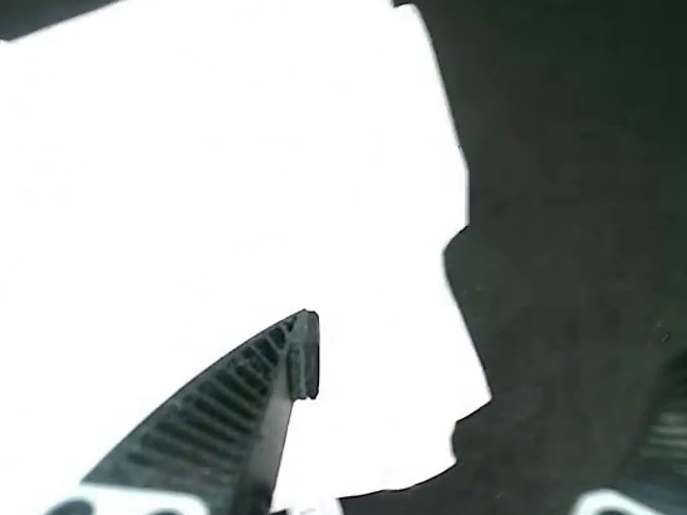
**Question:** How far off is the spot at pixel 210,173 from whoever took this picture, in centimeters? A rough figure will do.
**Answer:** The spot at pixel 210,173 sits about 17 centimeters away.

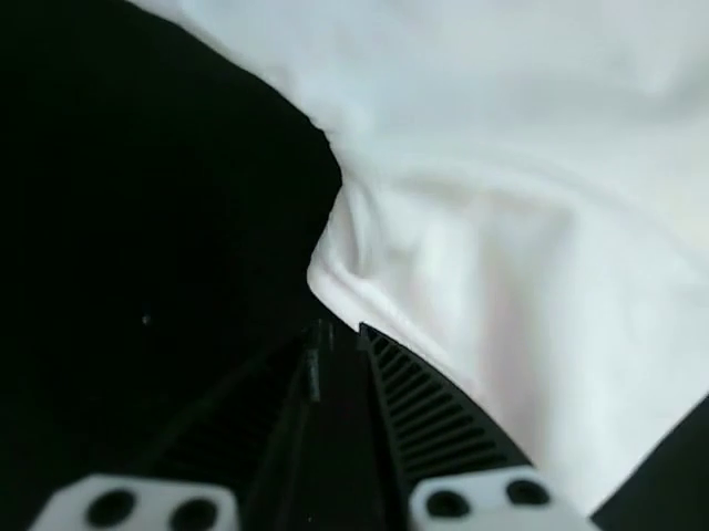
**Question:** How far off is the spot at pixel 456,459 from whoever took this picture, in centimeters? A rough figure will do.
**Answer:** The spot at pixel 456,459 sits about 9 centimeters away.

